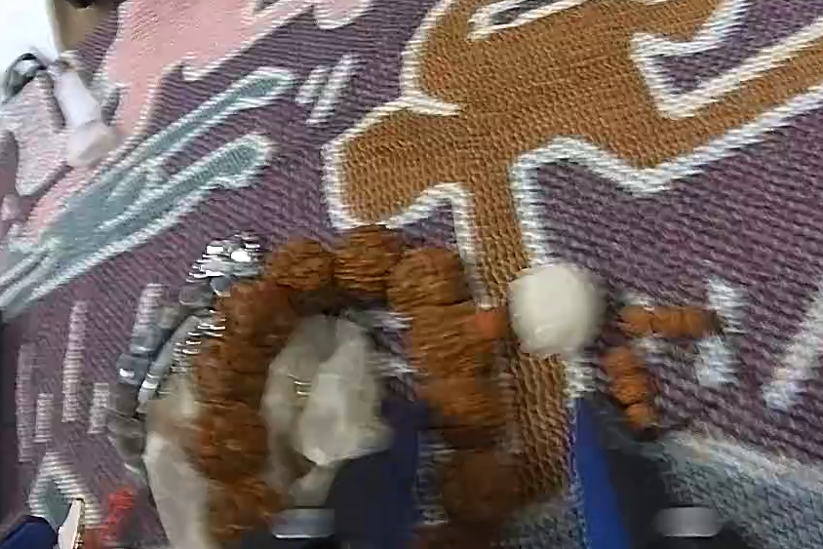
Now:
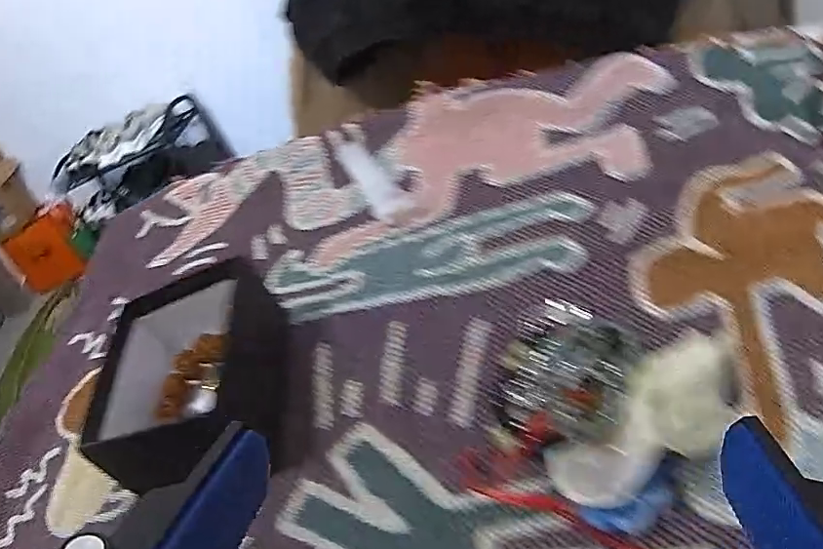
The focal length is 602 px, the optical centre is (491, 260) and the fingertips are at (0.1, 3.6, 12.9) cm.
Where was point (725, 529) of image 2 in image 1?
out of view
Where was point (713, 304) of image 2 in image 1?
[442, 199]
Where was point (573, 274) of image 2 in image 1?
[250, 188]
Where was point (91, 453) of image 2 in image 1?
out of view
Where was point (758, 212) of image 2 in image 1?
[523, 28]
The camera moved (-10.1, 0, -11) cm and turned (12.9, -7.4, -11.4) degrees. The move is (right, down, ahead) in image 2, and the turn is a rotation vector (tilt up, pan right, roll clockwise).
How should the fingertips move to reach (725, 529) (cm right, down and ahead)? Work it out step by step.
Same point in image 1: out of view, so can't triangulate
Depth by eye ≈ 20.3 cm
Right of the camera ≈ 9.1 cm
Down from the camera ≈ 10.4 cm
Offset = (right, down, depth) - fingertips = (9.1, 10.4, 20.3) - (0.1, 3.6, 12.9) = (9.0, 6.8, 7.4) cm
Between the fingers? no
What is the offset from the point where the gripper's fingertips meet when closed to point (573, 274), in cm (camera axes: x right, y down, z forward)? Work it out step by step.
Same point in image 1: (250, 188)
Lens distortion: small
Corrected for the turn = (250, 188) rotated by (-12.9, 7.4, 11.4) degrees = (342, 287)
Parallax in x = 342 - 573 = -231 px
Pixels from centre = 342 - 491 = -149 px
Depth = (focal length × move right - pixels from centre × move ahead) / parallax = (602 × (-10.1) - (-149) × (-11)) / (-231) = (-6080.2 - 1639) / (-231) = -7719.2 / (-231) = 33.4 cm
Right of the camera = (x - centre x) × depth / focal length = (573 - 491) × 33.4 / 602 = 4.5 cm
Down from the camera = (y - centre y) × depth / focal length = (274 - 260) × 33.4 / 602 = 0.8 cm
Offset = (right, down, depth) - fingertips = (4.5, 0.8, 33.4) - (0.1, 3.6, 12.9) = (4.4, -2.8, 20.5) cm
Between the fingers? no
